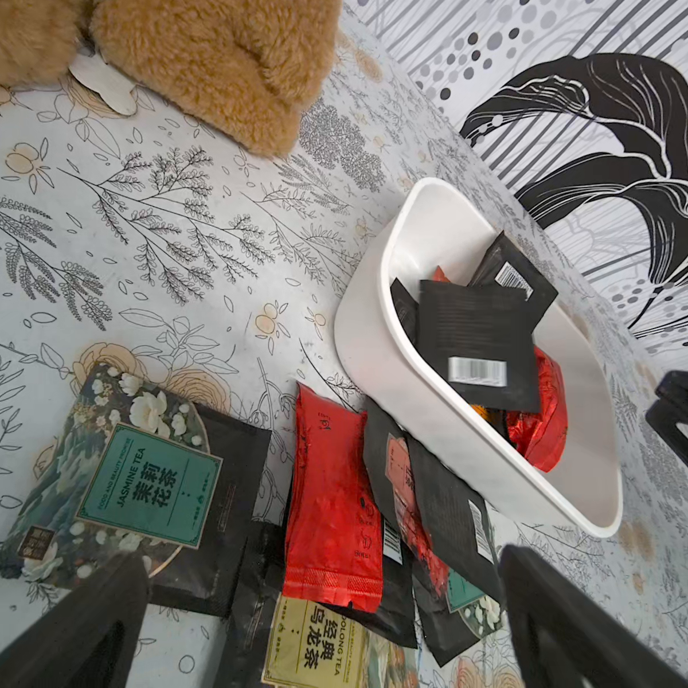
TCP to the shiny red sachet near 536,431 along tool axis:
5.4 inches
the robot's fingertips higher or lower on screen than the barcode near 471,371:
lower
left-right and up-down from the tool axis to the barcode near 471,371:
3.9 inches to the right and 1.4 inches down
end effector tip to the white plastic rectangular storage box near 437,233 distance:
10.7 inches
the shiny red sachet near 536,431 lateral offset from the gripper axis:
5.6 inches to the right
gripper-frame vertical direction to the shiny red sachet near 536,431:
down
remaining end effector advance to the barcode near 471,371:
5.9 inches
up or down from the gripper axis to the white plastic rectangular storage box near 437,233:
up
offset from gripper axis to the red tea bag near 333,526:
0.4 inches to the right and 2.6 inches down
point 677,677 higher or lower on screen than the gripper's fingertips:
lower
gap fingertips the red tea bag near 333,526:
3.6 inches
